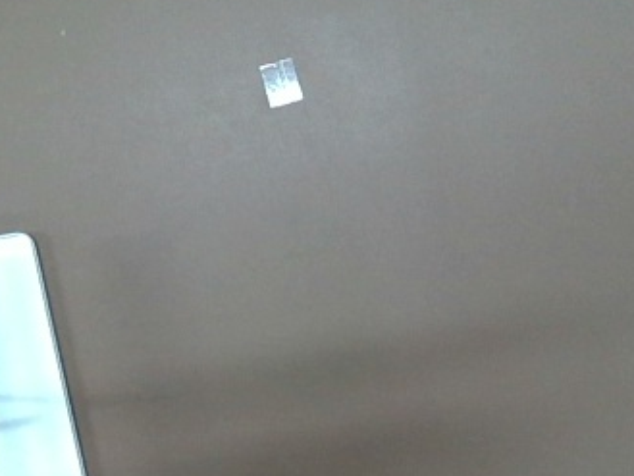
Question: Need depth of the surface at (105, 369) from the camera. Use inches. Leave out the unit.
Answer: 22.2

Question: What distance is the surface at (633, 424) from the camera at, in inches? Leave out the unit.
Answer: 22.3

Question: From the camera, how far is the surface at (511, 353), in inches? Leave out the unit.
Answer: 22.2

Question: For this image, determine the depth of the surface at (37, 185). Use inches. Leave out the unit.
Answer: 21.9

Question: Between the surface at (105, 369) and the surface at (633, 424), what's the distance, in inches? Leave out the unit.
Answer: 16.1

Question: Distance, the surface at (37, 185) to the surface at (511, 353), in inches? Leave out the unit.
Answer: 14.9

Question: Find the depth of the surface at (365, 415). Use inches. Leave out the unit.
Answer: 22.3

